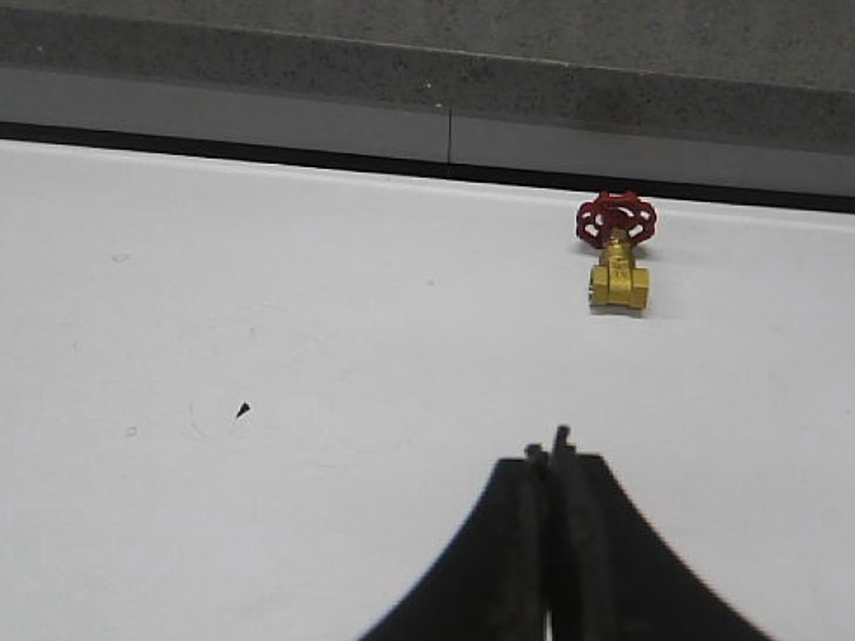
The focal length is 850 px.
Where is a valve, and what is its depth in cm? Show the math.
Location: (619, 220)
Opposite edges: (609, 303), (618, 194)
Apparent span = √((618 - 609)² + (303 - 194)²) = 109 px
True span ≈ 7.1 cm
Distance from the camera = focal length × true span / apparent span = 850 × 7.1 / 109 = 55.4 cm
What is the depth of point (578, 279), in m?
0.542
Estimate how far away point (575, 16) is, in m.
0.608
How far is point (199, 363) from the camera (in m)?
0.457
